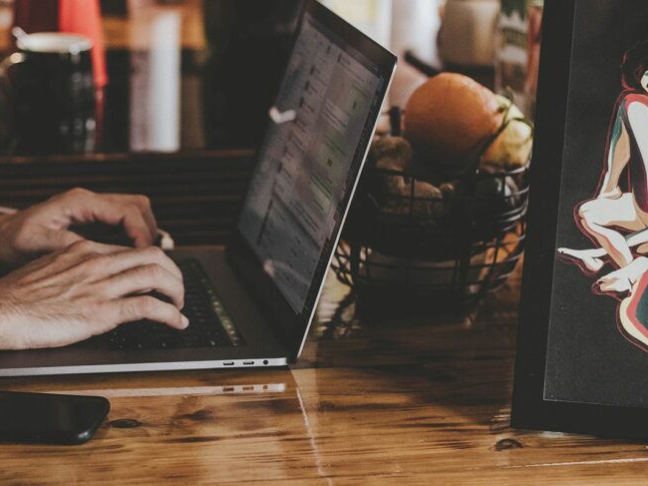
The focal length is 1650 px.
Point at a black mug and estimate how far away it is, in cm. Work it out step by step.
Location: (53, 94)
Endpoints: (46, 33), (59, 154)
Span in pixels = sqrt((59 - 46)^2 + (154 - 33)^2) = 122 px
True span ≈ 12.1 cm
Distance from the camera = focal length * true span / span in pixels = 1650 * 12.1 / 122 = 163.6 cm
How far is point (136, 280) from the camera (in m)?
1.099
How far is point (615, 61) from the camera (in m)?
0.965
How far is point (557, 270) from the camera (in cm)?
98.4
